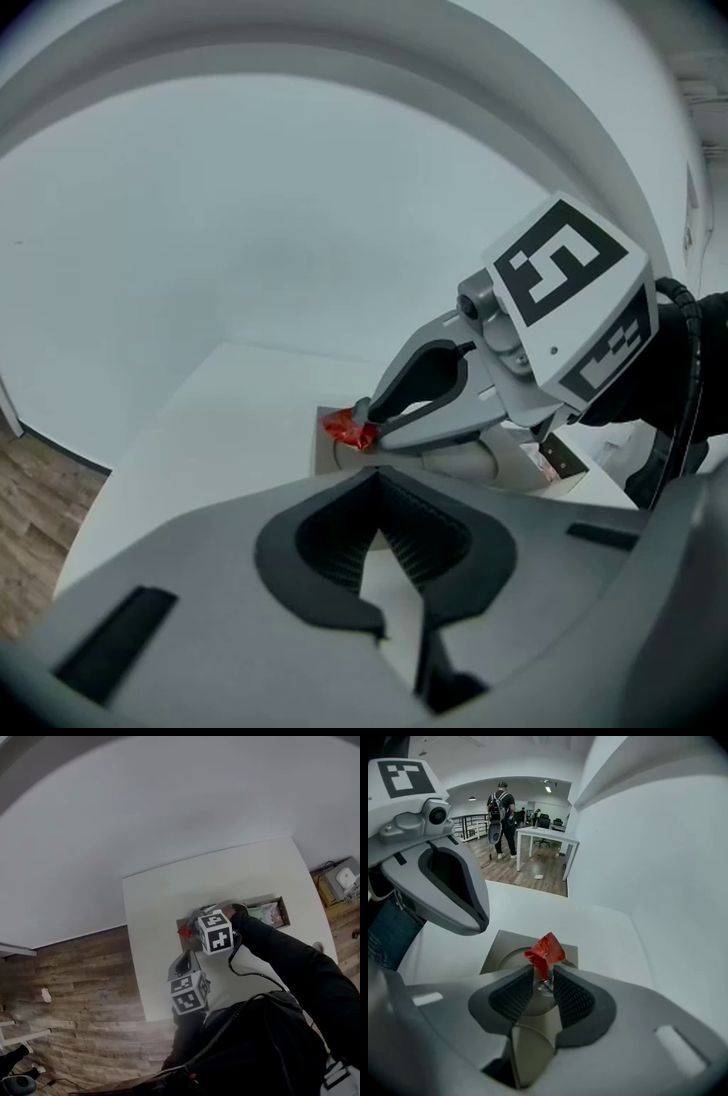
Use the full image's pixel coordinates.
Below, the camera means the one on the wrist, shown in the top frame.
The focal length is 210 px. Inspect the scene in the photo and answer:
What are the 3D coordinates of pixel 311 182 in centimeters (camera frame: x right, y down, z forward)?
(-9.8, -32.8, 31.7)

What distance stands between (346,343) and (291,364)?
12.9cm

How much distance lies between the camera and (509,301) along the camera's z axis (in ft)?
0.277

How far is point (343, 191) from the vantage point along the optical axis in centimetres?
33.2

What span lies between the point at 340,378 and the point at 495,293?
33.6cm

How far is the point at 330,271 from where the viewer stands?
0.397 metres

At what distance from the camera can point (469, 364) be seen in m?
0.124

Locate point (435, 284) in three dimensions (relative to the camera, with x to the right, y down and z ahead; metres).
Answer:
(0.155, -0.172, 0.435)

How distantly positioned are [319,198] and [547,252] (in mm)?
400

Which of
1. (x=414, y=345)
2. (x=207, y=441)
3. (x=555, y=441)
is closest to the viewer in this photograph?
(x=414, y=345)

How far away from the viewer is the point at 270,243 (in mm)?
357

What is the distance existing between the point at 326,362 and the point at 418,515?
399mm

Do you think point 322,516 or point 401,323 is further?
point 401,323

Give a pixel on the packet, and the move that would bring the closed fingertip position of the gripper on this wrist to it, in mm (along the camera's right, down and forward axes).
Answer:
(343,429), offset (-30, -2, 54)

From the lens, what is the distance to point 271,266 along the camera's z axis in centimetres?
37.6

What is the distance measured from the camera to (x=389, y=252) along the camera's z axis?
1.289 ft

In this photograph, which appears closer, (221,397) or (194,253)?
(221,397)

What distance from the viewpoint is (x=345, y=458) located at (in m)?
0.164
